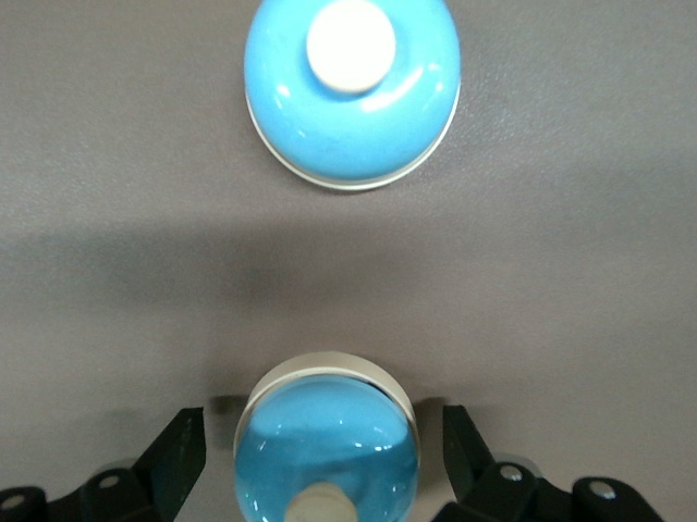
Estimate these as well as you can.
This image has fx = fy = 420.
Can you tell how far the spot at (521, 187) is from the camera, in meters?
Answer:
0.14 m
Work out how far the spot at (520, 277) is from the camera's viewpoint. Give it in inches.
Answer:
6 in
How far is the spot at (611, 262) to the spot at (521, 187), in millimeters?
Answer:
41 mm
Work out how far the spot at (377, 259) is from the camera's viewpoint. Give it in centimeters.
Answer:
14 cm
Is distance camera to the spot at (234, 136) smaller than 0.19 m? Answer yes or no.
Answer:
yes
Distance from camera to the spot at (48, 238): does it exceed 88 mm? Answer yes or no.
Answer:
yes
